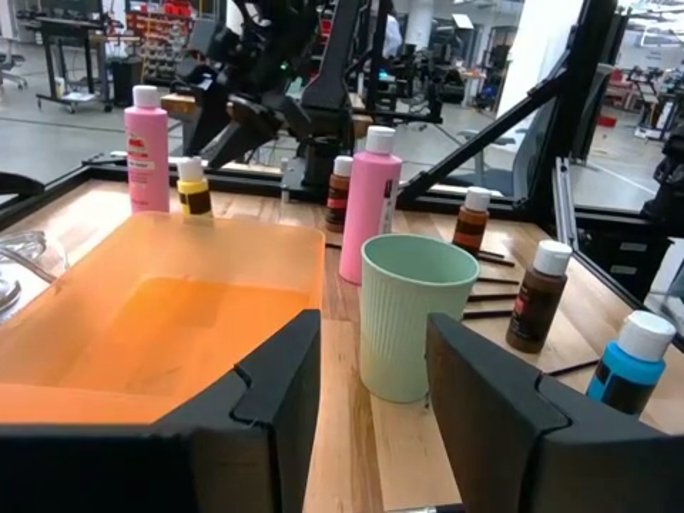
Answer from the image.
Is the brown bottle at <545, 278>'s center x pixel coordinate less than the green cup at <431, 285>'s? no
To make more packing room between the gripper and the brown bottle at <545, 278>, which direction should the brown bottle at <545, 278> be pushed, as seen from the camera, right or left? right
A gripper heading camera-right to come level with the green cup at <431, 285> halts here. Which error is this, overshot or stopped short? stopped short
